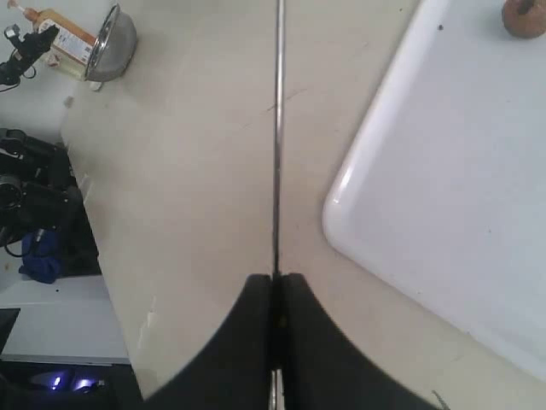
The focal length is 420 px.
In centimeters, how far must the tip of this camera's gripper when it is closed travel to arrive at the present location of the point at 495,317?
13.6

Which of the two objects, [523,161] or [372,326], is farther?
[372,326]

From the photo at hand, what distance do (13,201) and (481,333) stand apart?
1.08 metres

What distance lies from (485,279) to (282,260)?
167mm

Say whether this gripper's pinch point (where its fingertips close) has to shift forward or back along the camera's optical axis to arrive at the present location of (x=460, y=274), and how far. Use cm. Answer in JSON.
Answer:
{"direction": "forward", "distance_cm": 10.3}

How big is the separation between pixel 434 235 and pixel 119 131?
0.90 m

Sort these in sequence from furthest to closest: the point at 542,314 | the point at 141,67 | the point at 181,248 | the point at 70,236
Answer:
1. the point at 70,236
2. the point at 141,67
3. the point at 181,248
4. the point at 542,314

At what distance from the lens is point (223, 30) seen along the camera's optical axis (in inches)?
25.46

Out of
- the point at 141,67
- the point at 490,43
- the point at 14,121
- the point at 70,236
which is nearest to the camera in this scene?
the point at 490,43

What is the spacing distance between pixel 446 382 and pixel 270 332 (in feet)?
0.52

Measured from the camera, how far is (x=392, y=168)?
284mm

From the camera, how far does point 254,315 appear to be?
9.2 cm

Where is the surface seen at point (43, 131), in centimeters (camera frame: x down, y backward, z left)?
(-27.4, -205.9, 110.5)

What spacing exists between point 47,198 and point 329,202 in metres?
0.95

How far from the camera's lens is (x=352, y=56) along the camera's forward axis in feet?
1.19

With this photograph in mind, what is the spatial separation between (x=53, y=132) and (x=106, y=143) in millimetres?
1202

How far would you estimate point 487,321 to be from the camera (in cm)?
20.3

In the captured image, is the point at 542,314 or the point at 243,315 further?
the point at 542,314

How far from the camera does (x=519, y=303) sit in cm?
19.6

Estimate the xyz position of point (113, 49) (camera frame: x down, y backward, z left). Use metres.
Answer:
(-0.373, -1.137, 0.424)

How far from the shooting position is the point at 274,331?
0.11 meters

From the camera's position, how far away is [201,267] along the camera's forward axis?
454 millimetres

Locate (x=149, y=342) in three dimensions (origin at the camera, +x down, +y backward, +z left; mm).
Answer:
(179, -494, 142)

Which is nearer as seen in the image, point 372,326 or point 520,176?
point 520,176

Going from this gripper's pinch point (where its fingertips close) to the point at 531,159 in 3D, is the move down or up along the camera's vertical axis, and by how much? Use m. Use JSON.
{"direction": "up", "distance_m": 0.048}

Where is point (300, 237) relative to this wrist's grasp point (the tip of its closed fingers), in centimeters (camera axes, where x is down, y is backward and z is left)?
(0.6, -21.9, -2.2)

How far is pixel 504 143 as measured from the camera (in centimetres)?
22.8
